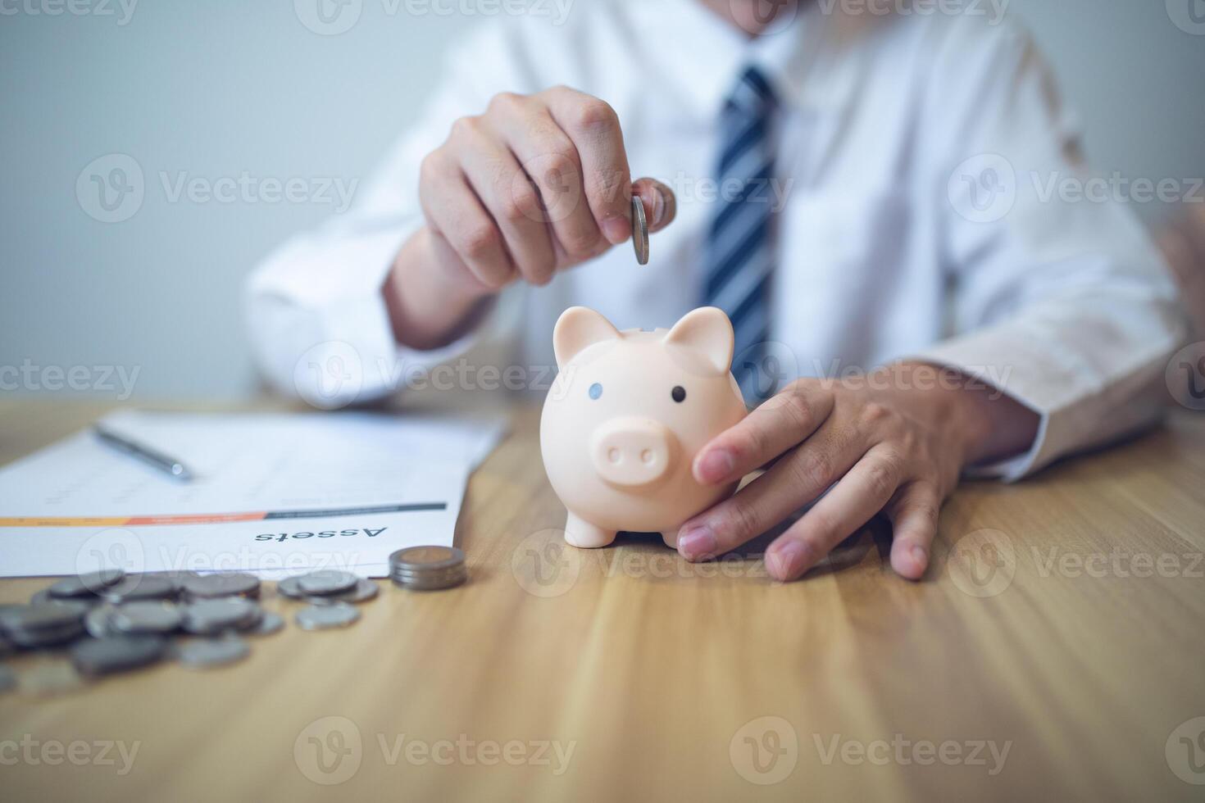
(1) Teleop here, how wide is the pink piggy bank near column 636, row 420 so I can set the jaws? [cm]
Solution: 11.4 cm
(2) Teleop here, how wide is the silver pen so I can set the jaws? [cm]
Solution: 1.1 cm
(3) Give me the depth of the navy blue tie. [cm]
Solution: 103.5 cm
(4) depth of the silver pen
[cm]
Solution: 80.2 cm
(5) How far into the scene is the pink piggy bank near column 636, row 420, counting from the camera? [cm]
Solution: 58.4 cm
